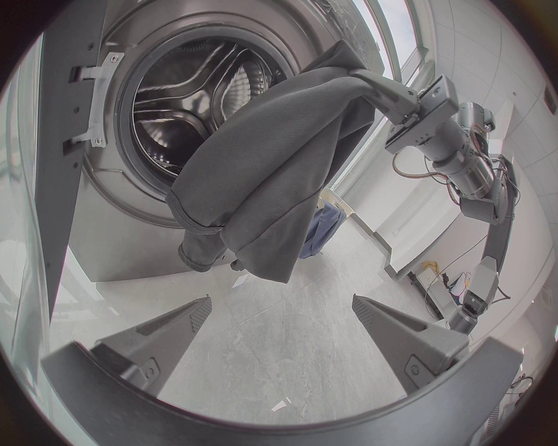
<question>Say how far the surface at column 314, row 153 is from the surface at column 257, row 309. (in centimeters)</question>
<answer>54.1 cm</answer>
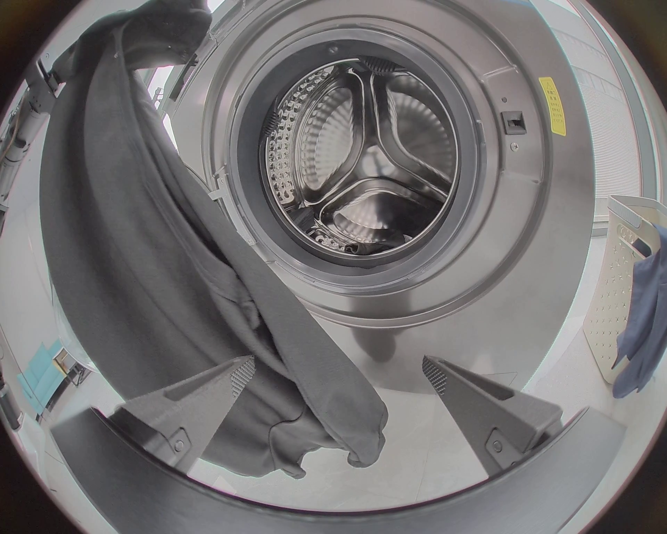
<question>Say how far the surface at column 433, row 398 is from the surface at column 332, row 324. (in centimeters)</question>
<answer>28.6 cm</answer>
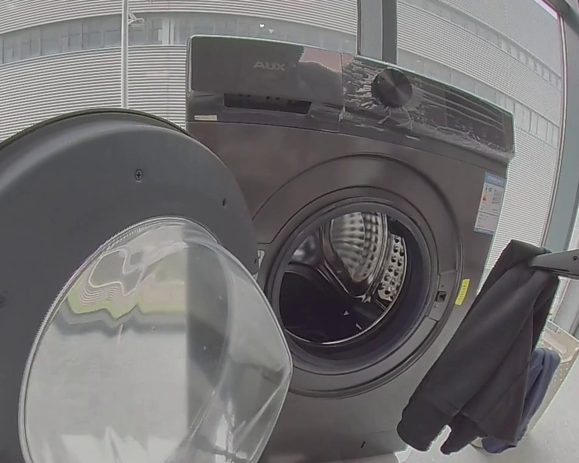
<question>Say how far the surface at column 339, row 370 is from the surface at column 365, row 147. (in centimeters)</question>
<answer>40.6 cm</answer>
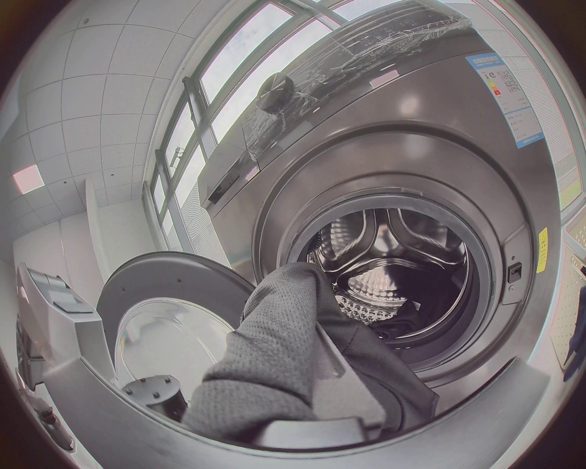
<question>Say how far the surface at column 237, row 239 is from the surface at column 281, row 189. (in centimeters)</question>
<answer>15.1 cm</answer>
